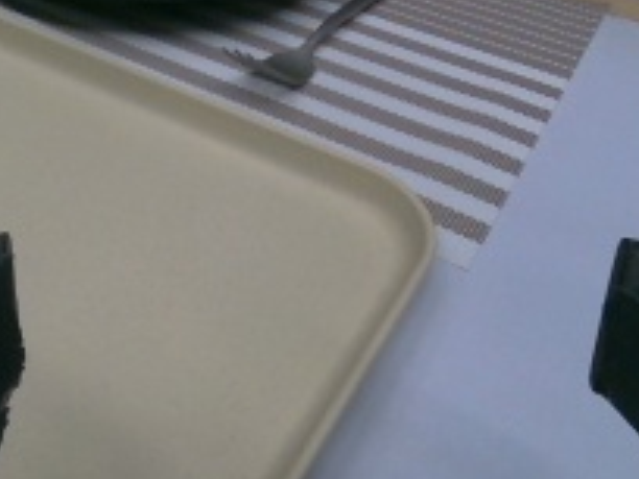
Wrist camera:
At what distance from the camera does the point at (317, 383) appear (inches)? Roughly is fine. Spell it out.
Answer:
Seven inches.
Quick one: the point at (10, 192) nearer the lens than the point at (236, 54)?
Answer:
Yes.
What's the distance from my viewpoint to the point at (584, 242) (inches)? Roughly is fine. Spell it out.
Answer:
Ten inches.
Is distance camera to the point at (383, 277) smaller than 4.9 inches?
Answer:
No.
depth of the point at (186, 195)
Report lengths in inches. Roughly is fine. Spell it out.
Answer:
Nine inches.
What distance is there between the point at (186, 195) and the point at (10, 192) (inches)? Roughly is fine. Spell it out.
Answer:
Two inches.
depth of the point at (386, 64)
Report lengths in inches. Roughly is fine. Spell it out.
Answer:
Twelve inches.
